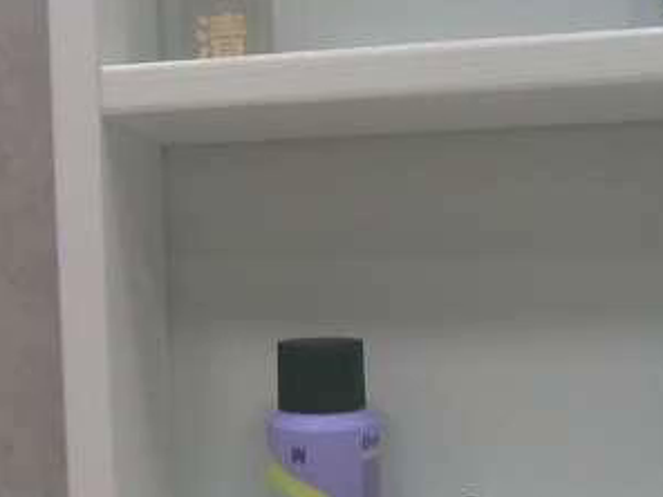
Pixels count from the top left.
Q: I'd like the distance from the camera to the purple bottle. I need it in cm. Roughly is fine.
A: 33 centimeters.
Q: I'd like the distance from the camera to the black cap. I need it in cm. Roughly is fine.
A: 33 centimeters.
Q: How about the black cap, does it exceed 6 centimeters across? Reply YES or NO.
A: NO.
